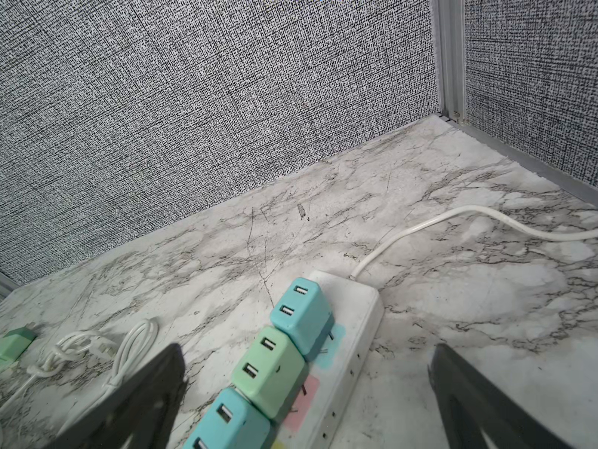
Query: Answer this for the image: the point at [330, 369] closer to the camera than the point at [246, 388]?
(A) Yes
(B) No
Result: (B)
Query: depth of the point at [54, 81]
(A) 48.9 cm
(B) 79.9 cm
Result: (A)
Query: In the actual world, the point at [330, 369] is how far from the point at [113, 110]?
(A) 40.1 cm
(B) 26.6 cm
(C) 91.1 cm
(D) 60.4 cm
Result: (D)
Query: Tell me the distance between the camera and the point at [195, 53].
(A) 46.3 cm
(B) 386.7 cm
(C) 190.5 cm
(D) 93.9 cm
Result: (A)
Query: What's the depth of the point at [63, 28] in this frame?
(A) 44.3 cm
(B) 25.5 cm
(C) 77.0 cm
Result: (A)
